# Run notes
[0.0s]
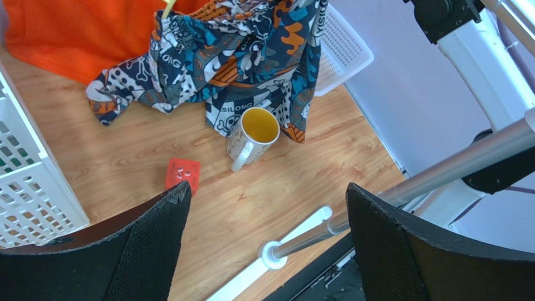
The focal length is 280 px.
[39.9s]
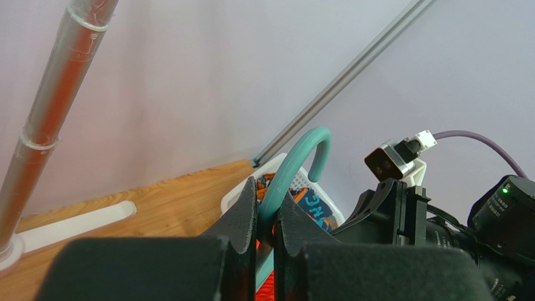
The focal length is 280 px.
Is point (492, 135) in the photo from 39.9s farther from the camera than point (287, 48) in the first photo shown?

Yep

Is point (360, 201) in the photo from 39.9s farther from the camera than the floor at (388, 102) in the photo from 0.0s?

Nope

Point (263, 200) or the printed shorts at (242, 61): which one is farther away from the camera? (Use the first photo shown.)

point (263, 200)

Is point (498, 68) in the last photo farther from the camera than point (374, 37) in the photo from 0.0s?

Nope

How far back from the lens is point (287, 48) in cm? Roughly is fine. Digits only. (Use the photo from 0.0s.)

50

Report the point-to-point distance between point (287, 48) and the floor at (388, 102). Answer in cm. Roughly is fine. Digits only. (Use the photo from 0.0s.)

52

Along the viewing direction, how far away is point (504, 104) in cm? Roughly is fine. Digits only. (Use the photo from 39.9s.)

57

